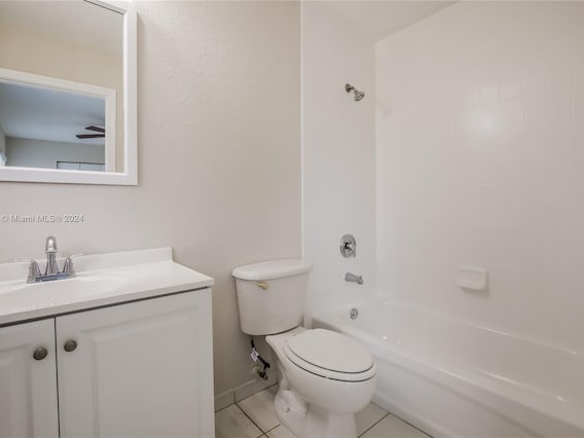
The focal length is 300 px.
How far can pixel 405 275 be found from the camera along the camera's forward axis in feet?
7.20

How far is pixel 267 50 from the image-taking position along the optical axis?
169 centimetres

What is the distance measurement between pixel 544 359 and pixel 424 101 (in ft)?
5.47

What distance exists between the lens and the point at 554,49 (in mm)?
1584

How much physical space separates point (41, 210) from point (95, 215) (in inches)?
6.6

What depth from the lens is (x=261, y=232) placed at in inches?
66.6

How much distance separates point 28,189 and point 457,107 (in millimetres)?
2280

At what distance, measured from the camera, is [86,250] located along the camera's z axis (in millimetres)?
1141

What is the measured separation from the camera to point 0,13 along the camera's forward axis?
1.01 m

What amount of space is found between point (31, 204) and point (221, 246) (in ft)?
2.57

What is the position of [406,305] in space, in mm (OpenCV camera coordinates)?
(820, 624, 2156)

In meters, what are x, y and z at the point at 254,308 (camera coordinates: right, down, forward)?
(-0.20, 0.46, 1.52)

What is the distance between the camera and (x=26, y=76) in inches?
41.5

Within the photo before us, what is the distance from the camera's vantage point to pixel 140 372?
2.87 feet

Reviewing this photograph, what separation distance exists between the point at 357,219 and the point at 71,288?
5.73ft

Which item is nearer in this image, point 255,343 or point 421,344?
point 255,343

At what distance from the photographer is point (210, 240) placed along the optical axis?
58.5 inches

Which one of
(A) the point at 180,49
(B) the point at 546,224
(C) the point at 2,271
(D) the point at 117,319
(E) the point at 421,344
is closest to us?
(D) the point at 117,319

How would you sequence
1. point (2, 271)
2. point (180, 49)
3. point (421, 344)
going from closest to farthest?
1. point (2, 271)
2. point (180, 49)
3. point (421, 344)

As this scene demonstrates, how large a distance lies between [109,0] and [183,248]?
108 cm

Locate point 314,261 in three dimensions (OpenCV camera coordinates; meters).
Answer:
(0.14, 0.28, 1.93)

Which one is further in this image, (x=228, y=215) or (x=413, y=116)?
(x=413, y=116)

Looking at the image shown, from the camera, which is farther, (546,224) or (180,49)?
(546,224)
